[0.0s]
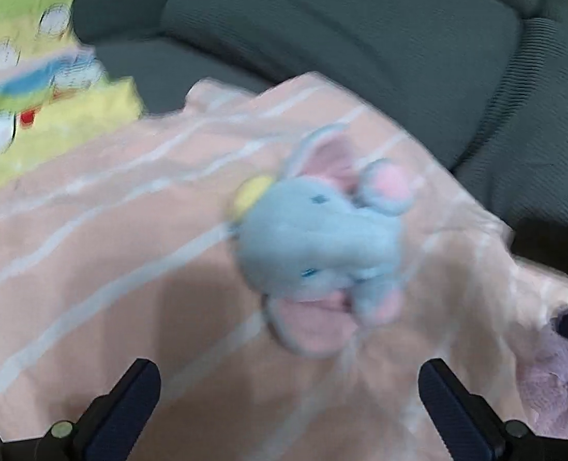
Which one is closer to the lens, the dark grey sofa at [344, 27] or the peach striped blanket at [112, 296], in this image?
the peach striped blanket

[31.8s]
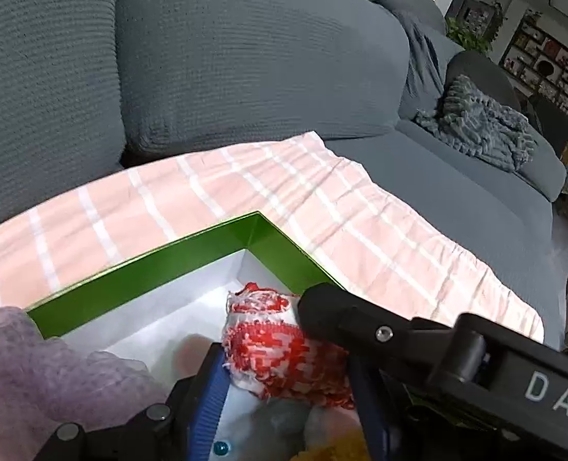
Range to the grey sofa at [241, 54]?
Depth: 34.8 centimeters.

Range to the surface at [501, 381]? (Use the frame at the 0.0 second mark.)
Around 17.9 centimeters.

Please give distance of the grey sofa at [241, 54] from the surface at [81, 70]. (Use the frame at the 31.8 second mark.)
My estimate is 19.4 centimeters.

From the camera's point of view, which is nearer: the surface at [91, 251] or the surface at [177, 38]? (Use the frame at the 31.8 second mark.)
It's the surface at [91, 251].

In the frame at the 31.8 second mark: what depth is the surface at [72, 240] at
About 22.2 centimeters from the camera.

